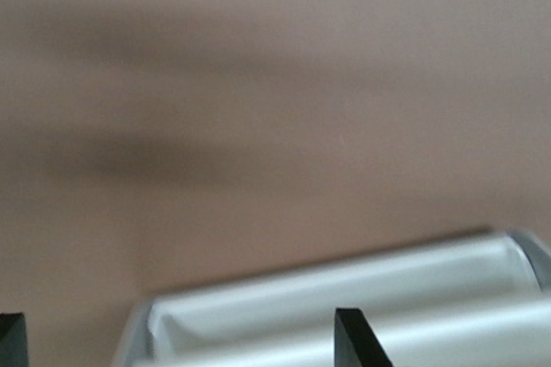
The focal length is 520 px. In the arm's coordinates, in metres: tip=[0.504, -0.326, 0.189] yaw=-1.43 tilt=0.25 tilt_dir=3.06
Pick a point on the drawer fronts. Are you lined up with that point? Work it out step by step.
Drawer fronts: pixel (468, 344)
Going straight down, the gripper lands at: (217, 122)
Gap right in the image: about 0.143 m
Gap up in the image: about -0.098 m
Image right, in the arm's axes = (cos(yaw), sin(yaw)) = (cos(-1.43), sin(-1.43)) = (0.140, -0.990)
Image up, in the arm's axes = (-sin(yaw), cos(yaw)) = (0.990, 0.140)
Move = gap right * image right + gap up * image up = 0.143 * (0.140, -0.990) + (-0.098) * (0.990, 0.140) = (-0.077, -0.155) m
Target = tip + move = (0.504, -0.326) + (-0.077, -0.155) = (0.427, -0.481) m
Distance to move = sqrt((-0.077)^2 + (-0.155)^2) = 0.173 m
Lined up (within 0.02 m)? 0.173 >= 0.02, so no
